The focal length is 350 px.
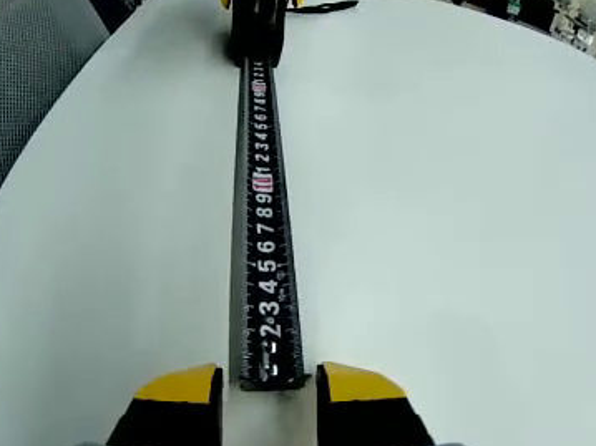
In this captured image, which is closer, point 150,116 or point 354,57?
point 150,116

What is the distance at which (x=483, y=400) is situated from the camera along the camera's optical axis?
13.0 centimetres

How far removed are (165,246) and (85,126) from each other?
0.422ft

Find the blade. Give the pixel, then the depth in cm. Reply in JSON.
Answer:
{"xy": [264, 223], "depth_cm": 16.6}

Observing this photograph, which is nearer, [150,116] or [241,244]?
[241,244]

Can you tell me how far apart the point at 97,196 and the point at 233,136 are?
94 millimetres

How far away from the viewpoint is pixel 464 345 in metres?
0.147

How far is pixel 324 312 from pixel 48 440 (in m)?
0.136

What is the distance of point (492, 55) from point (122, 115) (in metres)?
0.453

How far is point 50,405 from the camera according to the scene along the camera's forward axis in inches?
4.19

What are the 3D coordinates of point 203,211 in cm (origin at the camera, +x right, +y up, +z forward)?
(-4.9, 0.6, 17.9)

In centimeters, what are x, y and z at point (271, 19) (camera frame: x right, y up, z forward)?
(-1.9, 16.3, 24.7)

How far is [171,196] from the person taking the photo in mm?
183

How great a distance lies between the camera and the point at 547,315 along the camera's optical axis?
0.159 m

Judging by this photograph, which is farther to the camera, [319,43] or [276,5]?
[319,43]

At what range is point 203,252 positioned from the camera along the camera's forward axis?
16.4 centimetres

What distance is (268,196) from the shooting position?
0.177m

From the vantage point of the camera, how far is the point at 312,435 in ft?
0.390
